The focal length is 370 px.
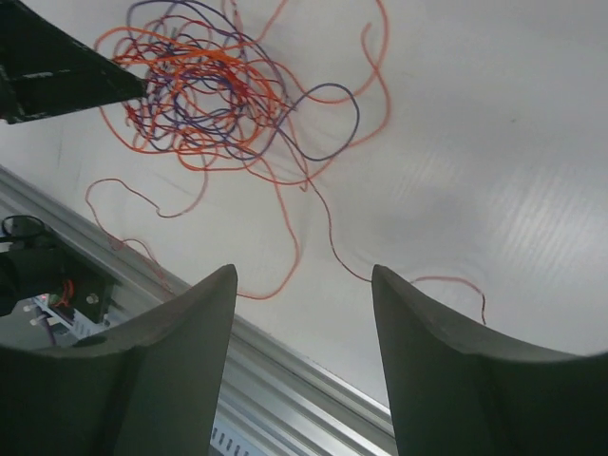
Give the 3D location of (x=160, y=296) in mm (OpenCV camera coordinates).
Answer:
(-172, 79, 430)

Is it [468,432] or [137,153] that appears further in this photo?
[137,153]

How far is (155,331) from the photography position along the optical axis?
0.257 feet

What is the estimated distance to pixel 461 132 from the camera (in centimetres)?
28.5

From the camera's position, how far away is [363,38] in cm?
30.3

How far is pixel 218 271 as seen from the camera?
5.02 inches

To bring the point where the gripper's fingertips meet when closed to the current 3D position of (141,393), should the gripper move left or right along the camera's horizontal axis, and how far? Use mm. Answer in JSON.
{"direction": "left", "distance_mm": 27}

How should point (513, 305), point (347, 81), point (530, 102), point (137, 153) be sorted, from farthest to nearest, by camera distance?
point (137, 153) → point (347, 81) → point (513, 305) → point (530, 102)

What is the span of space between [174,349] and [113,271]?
43.3 centimetres

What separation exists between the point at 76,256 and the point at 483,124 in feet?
1.574

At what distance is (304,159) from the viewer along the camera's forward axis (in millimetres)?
337

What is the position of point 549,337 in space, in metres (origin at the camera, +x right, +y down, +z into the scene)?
(0.186, 0.084, 0.281)

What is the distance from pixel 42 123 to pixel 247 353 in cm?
39.6

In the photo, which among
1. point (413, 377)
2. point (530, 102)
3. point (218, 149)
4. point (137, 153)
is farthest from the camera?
point (137, 153)

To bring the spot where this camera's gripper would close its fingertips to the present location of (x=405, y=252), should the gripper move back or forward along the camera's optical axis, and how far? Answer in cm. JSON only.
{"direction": "forward", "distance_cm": 16.4}

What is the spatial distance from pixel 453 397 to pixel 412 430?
1.26 inches

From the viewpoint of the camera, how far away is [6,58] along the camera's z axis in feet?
0.676

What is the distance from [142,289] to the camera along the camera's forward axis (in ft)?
1.438

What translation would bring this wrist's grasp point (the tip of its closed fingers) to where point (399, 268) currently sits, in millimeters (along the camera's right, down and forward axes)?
(80, 16, 168)

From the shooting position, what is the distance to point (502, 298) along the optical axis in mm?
290

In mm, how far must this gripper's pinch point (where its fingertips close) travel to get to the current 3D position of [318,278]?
200

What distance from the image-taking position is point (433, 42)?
0.931 ft

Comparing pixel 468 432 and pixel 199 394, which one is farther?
pixel 199 394

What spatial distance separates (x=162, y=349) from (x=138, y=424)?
0.014 m

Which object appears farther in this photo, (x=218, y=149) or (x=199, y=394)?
(x=218, y=149)

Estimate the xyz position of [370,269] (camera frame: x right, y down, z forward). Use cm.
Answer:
(5.6, 3.5, 32.7)

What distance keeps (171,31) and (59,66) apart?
180 mm
